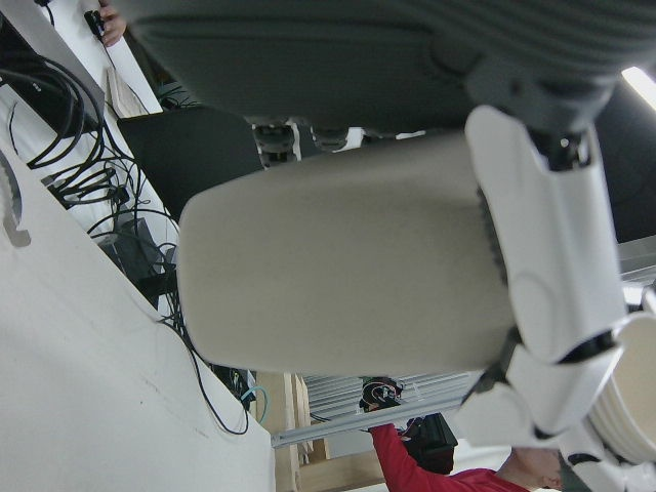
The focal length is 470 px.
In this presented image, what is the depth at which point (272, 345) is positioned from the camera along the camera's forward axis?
126mm

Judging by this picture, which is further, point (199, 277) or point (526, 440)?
point (199, 277)

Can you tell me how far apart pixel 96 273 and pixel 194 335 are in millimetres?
584

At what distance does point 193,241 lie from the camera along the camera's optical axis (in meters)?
0.135

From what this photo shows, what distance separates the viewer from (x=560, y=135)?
7.2 centimetres

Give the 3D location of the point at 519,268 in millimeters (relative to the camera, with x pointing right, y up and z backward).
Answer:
(33, -4, -84)

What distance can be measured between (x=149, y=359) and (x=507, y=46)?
76.9 cm

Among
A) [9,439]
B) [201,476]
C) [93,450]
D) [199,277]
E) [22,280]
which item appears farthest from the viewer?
[201,476]

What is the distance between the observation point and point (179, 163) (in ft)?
2.492

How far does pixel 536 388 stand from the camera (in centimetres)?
9.2

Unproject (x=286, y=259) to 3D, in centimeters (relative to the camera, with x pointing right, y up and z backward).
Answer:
(-1.1, -0.4, -12.2)

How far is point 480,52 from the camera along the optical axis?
7.1cm

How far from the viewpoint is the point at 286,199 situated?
0.123 metres

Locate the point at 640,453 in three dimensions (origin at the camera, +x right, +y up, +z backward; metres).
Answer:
(0.134, -0.090, -0.204)

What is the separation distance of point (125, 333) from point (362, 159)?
2.163 ft

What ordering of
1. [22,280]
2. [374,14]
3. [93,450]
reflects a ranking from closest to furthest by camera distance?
1. [374,14]
2. [22,280]
3. [93,450]

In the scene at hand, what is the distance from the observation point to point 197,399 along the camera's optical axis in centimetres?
88.8

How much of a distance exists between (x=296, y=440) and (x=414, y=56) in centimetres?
141.4

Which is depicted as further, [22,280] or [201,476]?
[201,476]

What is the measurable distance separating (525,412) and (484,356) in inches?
0.55

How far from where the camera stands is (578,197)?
7.4 centimetres

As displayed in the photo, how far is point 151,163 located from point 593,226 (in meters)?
0.769

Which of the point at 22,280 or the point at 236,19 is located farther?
the point at 22,280
